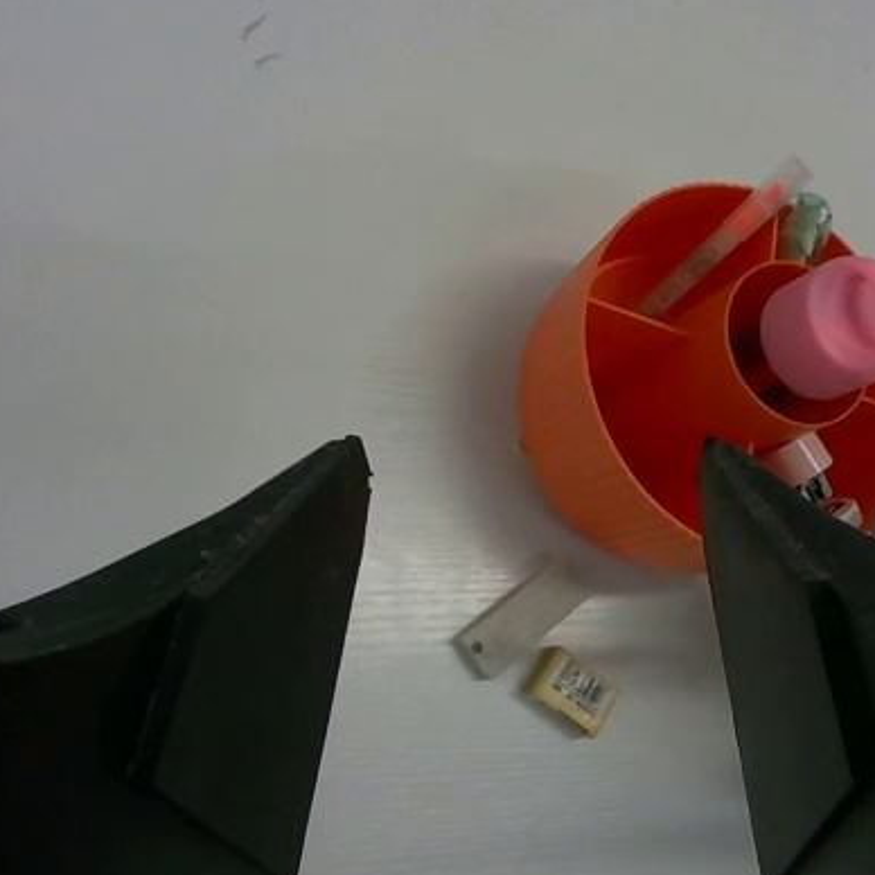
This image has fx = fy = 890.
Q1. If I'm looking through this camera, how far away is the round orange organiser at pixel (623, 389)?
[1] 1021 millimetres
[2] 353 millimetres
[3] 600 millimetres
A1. 2

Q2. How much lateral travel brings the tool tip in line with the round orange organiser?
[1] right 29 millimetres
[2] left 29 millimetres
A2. 1

